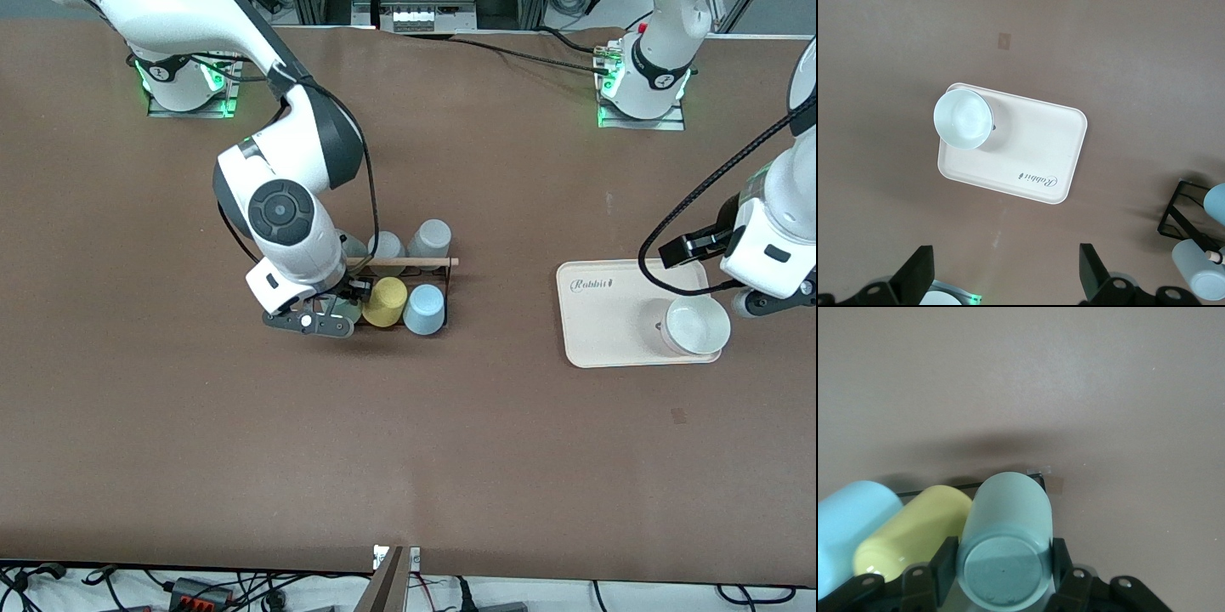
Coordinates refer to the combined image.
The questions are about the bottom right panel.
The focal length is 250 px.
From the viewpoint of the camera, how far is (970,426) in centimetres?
30.1

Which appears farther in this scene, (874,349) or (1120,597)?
(874,349)

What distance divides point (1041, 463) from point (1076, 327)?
6.40 inches

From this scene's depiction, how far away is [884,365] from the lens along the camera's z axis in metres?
0.287

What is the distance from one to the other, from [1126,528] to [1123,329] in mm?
248

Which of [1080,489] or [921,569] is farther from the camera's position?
[1080,489]

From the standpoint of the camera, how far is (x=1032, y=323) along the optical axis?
0.275m

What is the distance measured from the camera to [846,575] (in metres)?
0.178

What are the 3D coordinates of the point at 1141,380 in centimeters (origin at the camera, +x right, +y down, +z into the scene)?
(14.0, -9.4, 28.9)

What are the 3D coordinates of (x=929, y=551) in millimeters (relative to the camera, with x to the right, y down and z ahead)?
(-68, 66, 178)

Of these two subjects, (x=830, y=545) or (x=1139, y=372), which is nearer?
(x=830, y=545)

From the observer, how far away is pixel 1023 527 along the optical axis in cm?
13.7

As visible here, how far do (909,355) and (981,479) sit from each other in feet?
0.555

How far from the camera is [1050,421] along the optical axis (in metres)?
0.300

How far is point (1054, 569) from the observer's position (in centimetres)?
13.6

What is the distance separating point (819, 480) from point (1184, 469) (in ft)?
1.549

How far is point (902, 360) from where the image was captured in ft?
0.935
